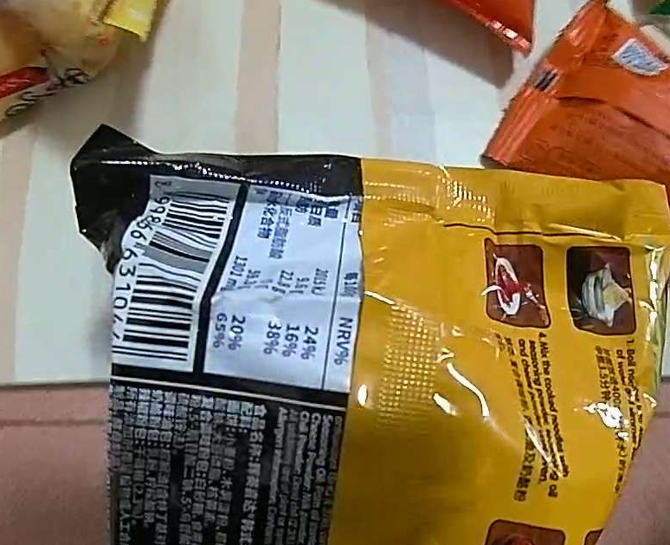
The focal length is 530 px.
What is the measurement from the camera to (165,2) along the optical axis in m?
0.162

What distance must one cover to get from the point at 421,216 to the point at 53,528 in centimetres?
12.8

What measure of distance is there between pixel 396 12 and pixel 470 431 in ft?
0.469

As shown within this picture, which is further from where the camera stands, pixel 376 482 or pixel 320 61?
pixel 320 61

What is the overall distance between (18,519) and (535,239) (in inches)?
6.01

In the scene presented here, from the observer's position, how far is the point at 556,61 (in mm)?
159

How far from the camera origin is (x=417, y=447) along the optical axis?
72 mm

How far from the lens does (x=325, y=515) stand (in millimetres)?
72

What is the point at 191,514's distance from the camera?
7.1cm

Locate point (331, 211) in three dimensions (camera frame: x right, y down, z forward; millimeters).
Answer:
(-1, -10, 90)

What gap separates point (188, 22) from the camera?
160 millimetres

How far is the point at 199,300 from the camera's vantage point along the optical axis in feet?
0.254

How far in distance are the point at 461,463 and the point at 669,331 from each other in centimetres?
11.1

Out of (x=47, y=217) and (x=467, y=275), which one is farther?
(x=47, y=217)

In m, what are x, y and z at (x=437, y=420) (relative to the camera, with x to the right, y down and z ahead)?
(0.015, 0.021, 0.072)

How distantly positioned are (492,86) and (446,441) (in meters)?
0.124

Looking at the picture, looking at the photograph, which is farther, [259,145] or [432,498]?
[259,145]

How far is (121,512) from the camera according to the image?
71mm

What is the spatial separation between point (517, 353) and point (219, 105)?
114mm

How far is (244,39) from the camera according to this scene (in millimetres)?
158

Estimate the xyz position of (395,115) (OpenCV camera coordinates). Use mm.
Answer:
(17, -47, 152)
